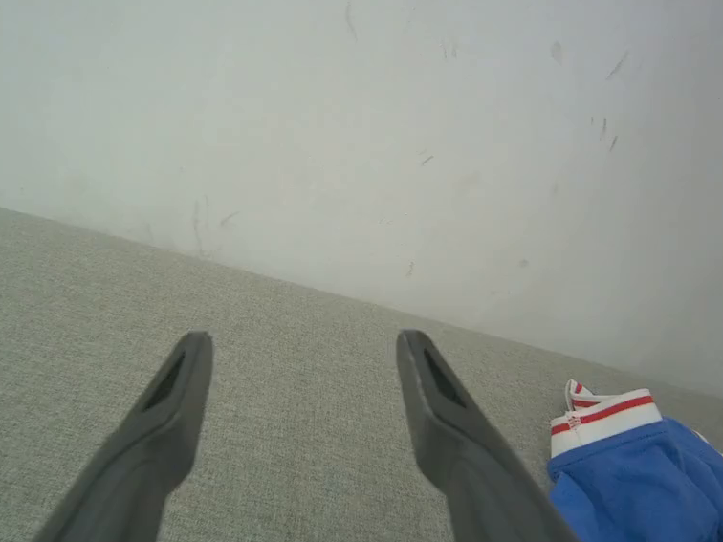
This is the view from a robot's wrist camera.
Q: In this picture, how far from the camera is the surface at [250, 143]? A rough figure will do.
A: 50 cm.
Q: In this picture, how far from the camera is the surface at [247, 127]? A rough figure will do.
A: 50 cm.
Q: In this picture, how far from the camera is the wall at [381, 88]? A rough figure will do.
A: 48 cm.
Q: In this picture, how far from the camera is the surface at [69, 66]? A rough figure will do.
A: 46 cm.
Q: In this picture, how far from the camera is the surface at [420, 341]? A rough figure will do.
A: 10 cm.
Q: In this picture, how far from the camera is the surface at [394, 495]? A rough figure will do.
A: 23 cm.
